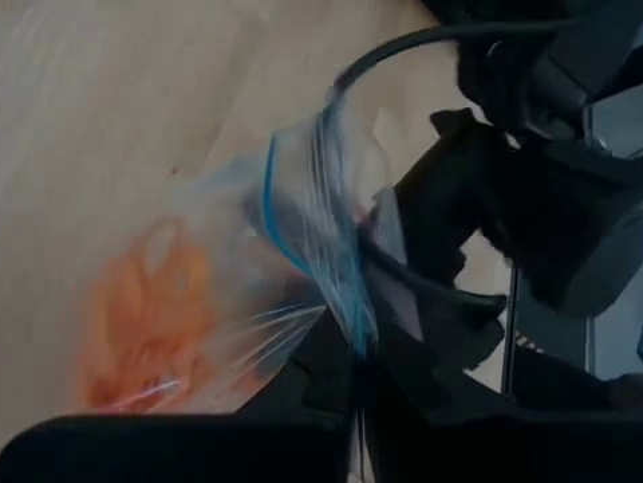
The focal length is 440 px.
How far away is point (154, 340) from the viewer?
0.26m

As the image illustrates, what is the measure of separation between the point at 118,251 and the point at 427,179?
7.45 inches

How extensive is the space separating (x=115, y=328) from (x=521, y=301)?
0.48 m

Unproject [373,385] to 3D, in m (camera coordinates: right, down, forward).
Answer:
(0.010, 0.027, 0.081)

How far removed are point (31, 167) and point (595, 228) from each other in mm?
288

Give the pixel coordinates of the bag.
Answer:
[284,255]

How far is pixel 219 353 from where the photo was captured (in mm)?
277

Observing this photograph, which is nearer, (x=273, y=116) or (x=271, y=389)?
(x=271, y=389)

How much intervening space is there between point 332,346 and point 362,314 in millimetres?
19

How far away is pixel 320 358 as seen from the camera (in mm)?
74

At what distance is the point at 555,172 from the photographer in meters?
0.22

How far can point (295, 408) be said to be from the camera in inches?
2.28

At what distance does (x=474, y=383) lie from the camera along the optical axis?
0.218ft

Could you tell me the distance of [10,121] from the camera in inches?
9.13

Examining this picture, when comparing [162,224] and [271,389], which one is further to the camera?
[162,224]

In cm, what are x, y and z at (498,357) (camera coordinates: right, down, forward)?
(19.3, 12.6, 47.0)

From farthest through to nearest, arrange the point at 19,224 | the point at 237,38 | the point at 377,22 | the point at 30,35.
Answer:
the point at 377,22
the point at 237,38
the point at 30,35
the point at 19,224

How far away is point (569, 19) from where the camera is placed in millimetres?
223
